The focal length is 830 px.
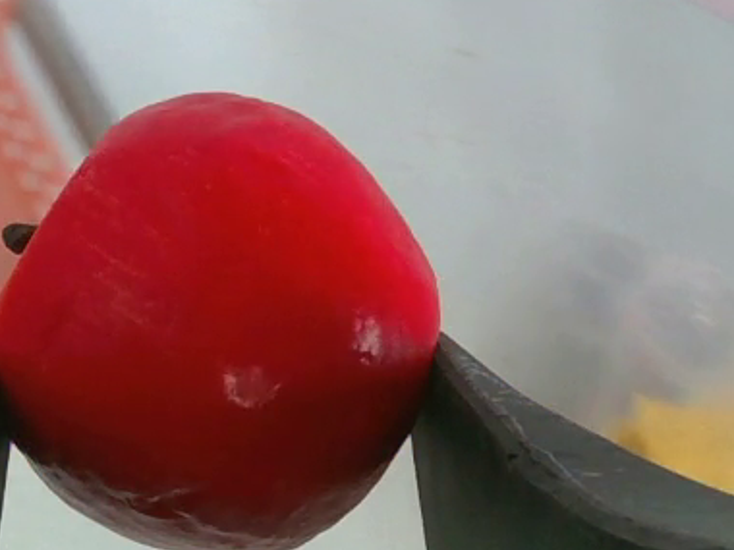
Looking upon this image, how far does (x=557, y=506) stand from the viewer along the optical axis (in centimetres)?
8.3

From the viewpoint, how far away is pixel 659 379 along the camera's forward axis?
1.683ft

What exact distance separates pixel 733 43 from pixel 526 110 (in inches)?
11.02

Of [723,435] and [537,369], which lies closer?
[723,435]

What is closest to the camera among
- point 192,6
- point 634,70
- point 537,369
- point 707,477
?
point 707,477

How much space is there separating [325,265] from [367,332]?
1.1cm

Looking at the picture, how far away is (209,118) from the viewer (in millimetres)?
121

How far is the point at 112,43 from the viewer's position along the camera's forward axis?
0.393 m

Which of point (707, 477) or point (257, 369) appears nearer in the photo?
point (257, 369)

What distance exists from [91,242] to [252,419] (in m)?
0.033

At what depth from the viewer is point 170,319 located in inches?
4.24

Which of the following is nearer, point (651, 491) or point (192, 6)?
point (651, 491)

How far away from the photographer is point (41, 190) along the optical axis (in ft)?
1.030

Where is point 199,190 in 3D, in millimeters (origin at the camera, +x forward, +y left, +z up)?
(113, 23, 12)

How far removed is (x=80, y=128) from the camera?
0.907 ft

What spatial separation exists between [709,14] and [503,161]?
0.325 metres

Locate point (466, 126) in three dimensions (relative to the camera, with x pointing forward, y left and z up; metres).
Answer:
(0.510, -0.057, 0.089)

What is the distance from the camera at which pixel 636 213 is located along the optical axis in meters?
0.564

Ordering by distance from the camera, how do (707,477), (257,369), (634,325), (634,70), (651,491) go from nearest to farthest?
(651,491), (257,369), (707,477), (634,325), (634,70)

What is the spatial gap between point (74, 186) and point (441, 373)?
61 millimetres

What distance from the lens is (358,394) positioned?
116 millimetres

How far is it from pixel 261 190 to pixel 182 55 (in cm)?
32.5

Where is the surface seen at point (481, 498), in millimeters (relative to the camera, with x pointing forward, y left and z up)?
(106, -14, -27)
